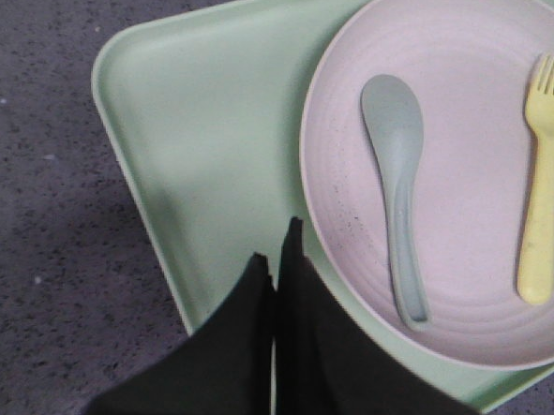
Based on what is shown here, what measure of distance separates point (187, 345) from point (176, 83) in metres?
0.202

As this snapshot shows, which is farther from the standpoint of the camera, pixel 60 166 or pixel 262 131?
pixel 262 131

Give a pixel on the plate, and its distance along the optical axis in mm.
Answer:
(471,188), 285 mm

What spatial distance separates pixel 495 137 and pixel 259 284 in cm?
24.5

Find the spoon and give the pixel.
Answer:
(396, 178)

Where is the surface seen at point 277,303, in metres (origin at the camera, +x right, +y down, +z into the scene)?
(0.000, 0.025, 0.122)

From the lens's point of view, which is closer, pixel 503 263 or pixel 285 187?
pixel 285 187

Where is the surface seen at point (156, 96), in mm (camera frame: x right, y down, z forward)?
(-66, -61, 251)

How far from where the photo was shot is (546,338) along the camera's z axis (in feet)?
0.855

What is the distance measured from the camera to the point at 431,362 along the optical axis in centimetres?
26.8

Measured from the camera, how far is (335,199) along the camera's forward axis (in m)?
0.262

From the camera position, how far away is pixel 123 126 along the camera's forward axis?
24.2 centimetres

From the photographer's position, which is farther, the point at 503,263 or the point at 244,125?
the point at 503,263

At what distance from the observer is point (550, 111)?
0.298 meters

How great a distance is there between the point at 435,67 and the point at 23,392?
28.7 cm

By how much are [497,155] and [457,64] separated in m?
0.064

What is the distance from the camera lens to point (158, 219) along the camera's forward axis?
24.1 cm

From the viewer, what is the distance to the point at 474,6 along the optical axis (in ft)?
0.925

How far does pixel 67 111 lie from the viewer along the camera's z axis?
24.3 centimetres
